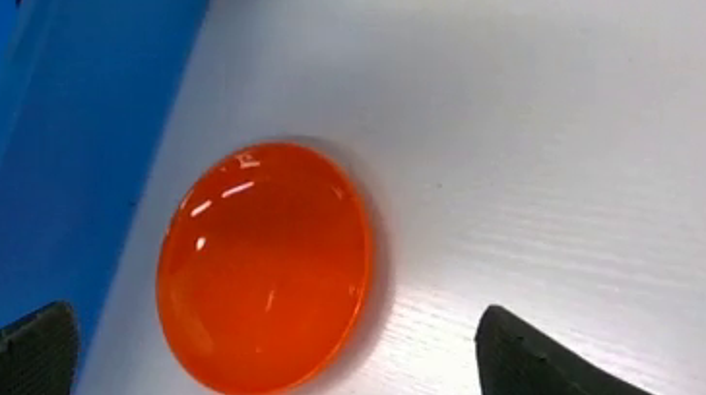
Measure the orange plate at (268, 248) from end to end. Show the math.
True size: about 14.8 cm
Edge pixels: (215, 388), (314, 152)
Apparent size = sqrt((314 - 215)^2 + (388 - 152)^2) = 256 px
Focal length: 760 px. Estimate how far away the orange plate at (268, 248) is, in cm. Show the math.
Distance = focal length * true size / apparent size = 760 * 14.8 / 256 = 43.9 cm
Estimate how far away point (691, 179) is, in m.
0.344
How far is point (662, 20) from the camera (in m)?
0.368
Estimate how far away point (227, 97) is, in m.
0.507
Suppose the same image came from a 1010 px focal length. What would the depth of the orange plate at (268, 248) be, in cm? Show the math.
Distance = focal length * true size / apparent size = 1010 * 14.8 / 256 = 58.4 cm
